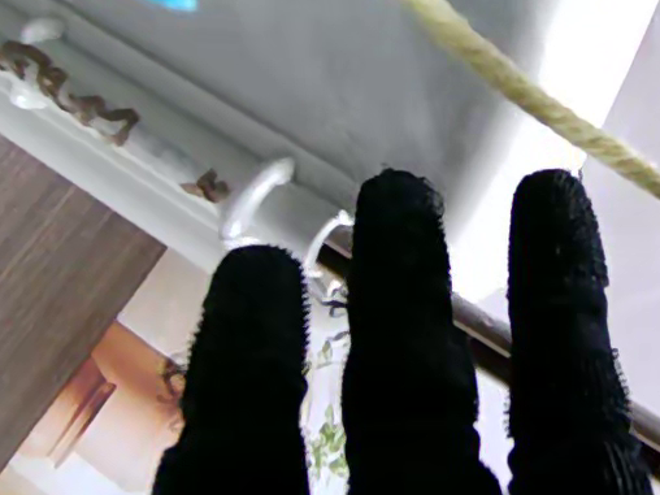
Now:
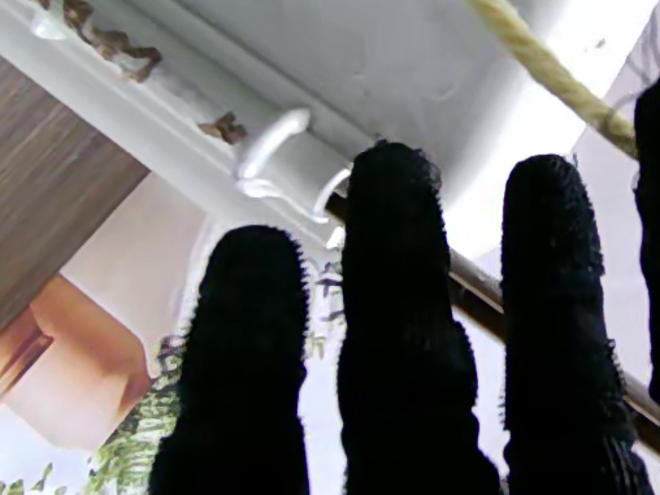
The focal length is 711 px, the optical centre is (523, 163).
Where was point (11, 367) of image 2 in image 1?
[78, 415]
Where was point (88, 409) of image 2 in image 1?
[152, 453]
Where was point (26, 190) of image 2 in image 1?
[73, 244]
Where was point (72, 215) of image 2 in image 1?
[121, 262]
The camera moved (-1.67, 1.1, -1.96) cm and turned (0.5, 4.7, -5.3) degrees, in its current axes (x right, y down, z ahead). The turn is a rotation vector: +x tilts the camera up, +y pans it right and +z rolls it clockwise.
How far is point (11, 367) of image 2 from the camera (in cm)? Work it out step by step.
Match in image 1: (78, 415)
Lens distortion: small
Corrected for the turn = (78, 415) rotated by (-0.5, -4.7, 5.3) degrees = (-33, 390)
Parallax in x = -33 - 11 = -44 px
Pixels from centre = -33 - 523 = -556 px
Depth = (focal length · move right - pixels from centre · move ahead) / parallax = (711 · (-1.67) - (-556) · (-1.96)) / (-44) = (-1187.37 - 1089.76) / (-44) = -2277.13 / (-44) = 51.8 cm
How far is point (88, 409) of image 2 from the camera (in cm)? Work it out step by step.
Match in image 1: (152, 453)
Lens distortion: small
Corrected for the turn = (152, 453) rotated by (-0.5, -4.7, 5.3) degrees = (45, 435)
Parallax in x = 45 - 88 = -43 px
Pixels from centre = 45 - 523 = -478 px
Depth = (focal length · move right - pixels from centre · move ahead) / parallax = (711 · (-1.67) - (-478) · (-1.96)) / (-43) = (-1187.37 - 936.88) / (-43) = -2124.25 / (-43) = 49.4 cm
